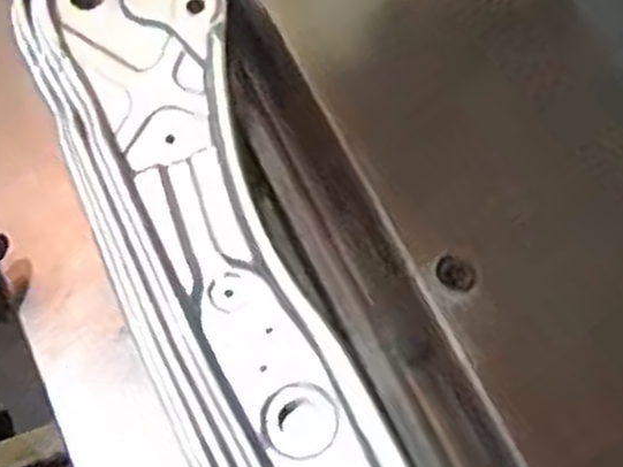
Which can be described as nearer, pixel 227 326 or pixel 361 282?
pixel 227 326

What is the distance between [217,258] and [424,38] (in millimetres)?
174

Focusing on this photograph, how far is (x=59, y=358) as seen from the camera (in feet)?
1.800

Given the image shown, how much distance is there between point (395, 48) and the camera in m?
0.523

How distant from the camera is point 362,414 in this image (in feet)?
1.619

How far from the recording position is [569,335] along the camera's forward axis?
20.12 inches

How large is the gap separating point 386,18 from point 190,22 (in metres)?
0.122

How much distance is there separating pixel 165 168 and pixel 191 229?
4.1 centimetres

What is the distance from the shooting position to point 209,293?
51.5 centimetres

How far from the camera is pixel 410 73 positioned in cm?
52.6

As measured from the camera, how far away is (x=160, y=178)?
1.739ft

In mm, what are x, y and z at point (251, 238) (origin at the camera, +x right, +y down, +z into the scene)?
(-36, 3, 519)

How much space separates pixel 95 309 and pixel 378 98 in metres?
0.223

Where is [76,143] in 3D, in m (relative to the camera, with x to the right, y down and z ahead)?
(-0.154, -0.060, 0.567)

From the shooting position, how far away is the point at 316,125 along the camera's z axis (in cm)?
58.2

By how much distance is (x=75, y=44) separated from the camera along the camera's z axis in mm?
549

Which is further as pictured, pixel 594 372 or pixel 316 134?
pixel 316 134

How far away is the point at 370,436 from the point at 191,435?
11.5 centimetres

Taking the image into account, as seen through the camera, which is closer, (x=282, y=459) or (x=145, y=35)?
(x=282, y=459)

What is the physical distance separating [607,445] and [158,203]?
0.934 feet

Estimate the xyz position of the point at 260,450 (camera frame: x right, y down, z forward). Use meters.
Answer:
(-0.029, 0.123, 0.496)
